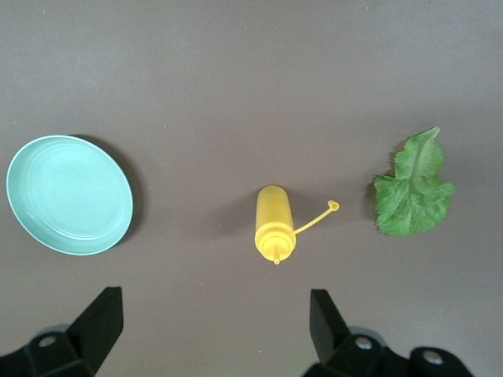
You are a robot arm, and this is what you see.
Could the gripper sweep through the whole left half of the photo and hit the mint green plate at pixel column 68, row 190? Yes
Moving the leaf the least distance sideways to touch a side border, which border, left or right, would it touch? Right
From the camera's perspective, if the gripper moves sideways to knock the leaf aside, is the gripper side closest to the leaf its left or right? Right
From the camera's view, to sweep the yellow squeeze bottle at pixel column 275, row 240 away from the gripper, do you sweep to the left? No
